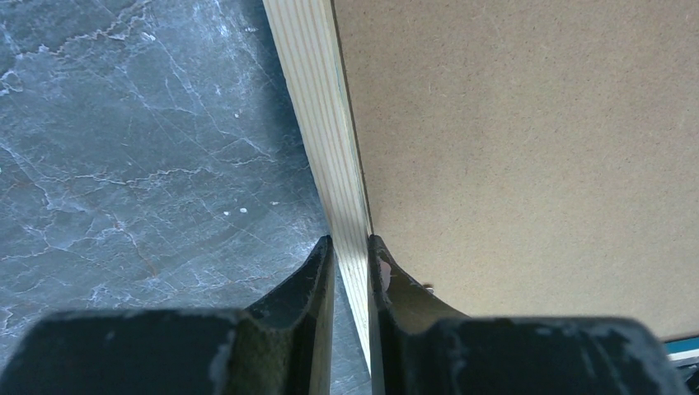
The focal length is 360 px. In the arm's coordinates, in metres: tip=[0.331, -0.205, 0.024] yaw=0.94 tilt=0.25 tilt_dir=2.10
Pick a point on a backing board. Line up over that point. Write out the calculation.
Backing board: at (528, 148)
Spot straight below the gripper: (350, 240)
Error right in the picture ≈ 0.073 m
Error up in the picture ≈ 0.034 m
Picture right, in the arm's axes = (cos(yaw), sin(yaw)) = (cos(0.94), sin(0.94)) = (0.590, 0.808)
Picture up, in the arm's axes = (-sin(yaw), cos(yaw)) = (-0.808, 0.590)
Move = error right × picture right + error up × picture up = 0.073 × (0.590, 0.808) + 0.034 × (-0.808, 0.590) = (0.016, 0.079) m
New position = tip + move = (0.331, -0.205) + (0.016, 0.079) = (0.347, -0.126) m
Distance to move = √(0.016² + 0.079²) = 0.081 m
Lined up to begin with (within 0.02 m)? 0.081 ≥ 0.02, so no
